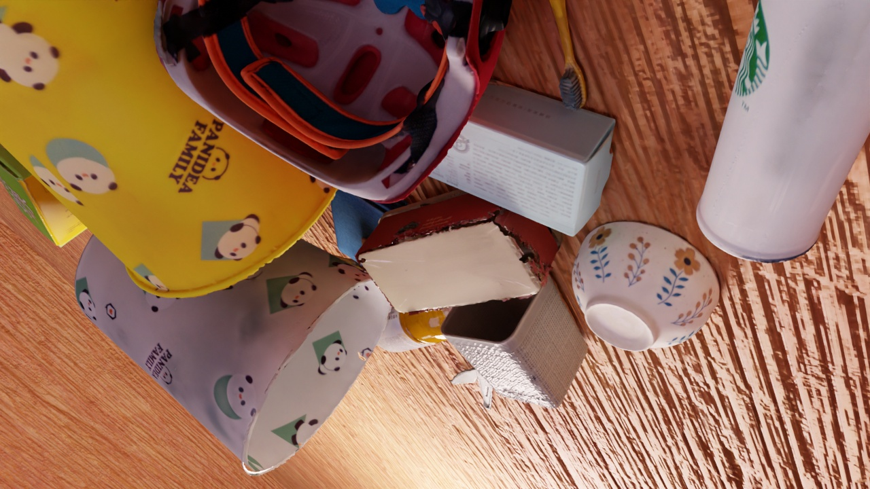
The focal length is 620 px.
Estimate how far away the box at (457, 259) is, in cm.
54.4
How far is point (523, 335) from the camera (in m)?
0.563
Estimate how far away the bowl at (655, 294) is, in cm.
48.9
